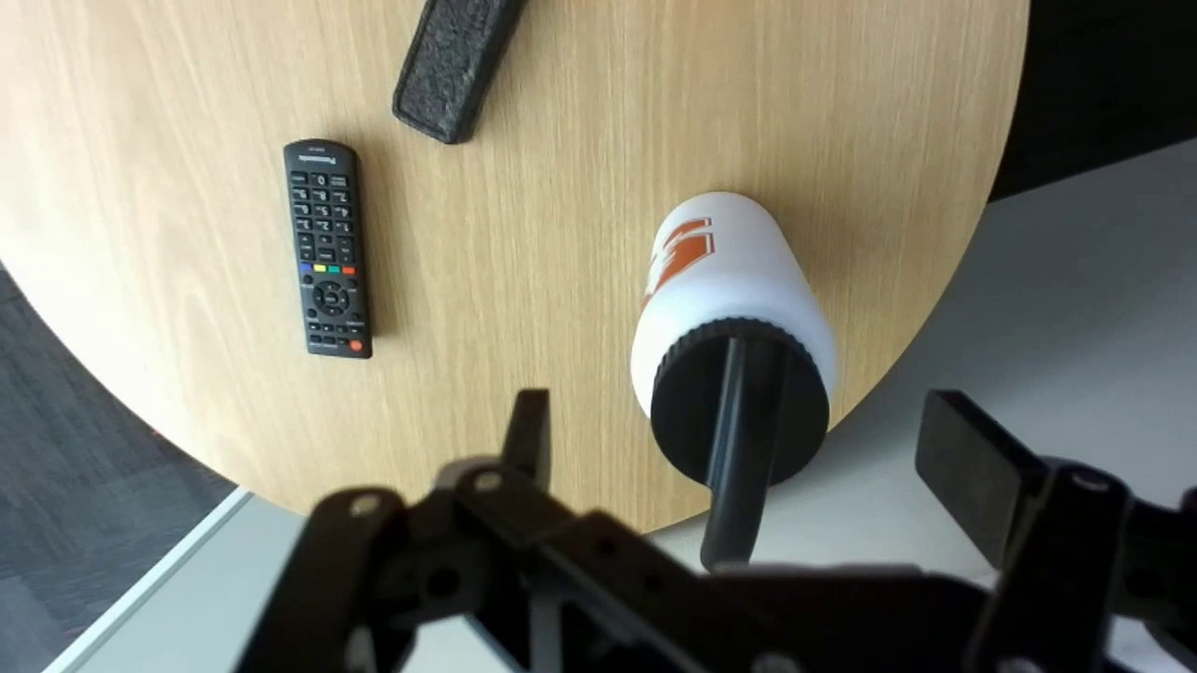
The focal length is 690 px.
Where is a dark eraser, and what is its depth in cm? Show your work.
Location: (434, 94)
Edge pixels: (413, 43), (493, 74)
Span in pixels = √((493 - 413)² + (74 - 43)²) = 86 px
Actual span ≈ 5.1 cm
Distance from the camera = focal length · actual span / span in pixels = 690 · 5.1 / 86 = 40.9 cm
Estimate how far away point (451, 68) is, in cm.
42.4
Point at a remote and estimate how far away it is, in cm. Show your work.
Location: (322, 162)
Edge pixels: (319, 139), (338, 355)
Span in pixels = √((338 - 319)² + (355 - 139)²) = 217 px
Actual span ≈ 15.4 cm
Distance from the camera = focal length · actual span / span in pixels = 690 · 15.4 / 217 = 49.0 cm
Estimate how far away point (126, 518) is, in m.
1.519
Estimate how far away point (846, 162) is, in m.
0.442
